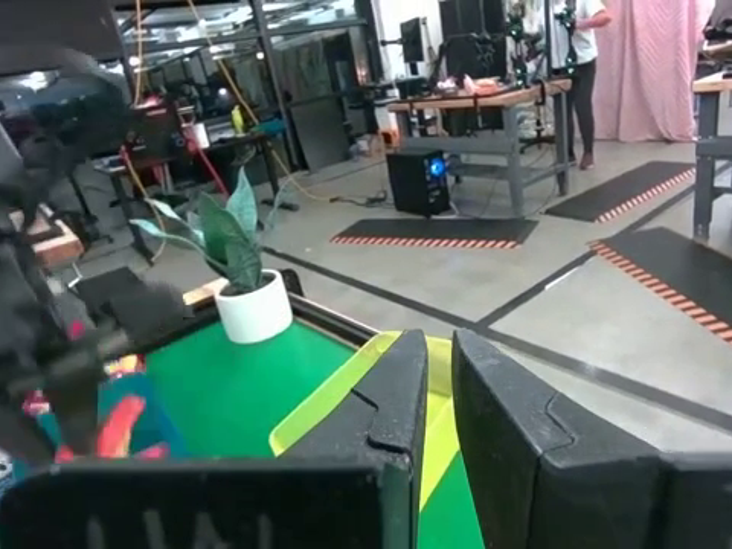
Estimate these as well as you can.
The distance from the camera to the spot at column 661, row 253 comes out to 8.6 ft.
Relative to the camera, the spot at column 339, row 186 sits at a depth of 17.6 ft.
Comparing the spot at column 449, row 168 and the spot at column 622, row 305, the smaller distance from the camera belongs to the spot at column 622, row 305.
In camera coordinates, the spot at column 168, row 263 has a depth of 13.1 ft.
How much farther the spot at column 609, row 122 is than the spot at column 532, row 55 from the camera: 4.1 ft.
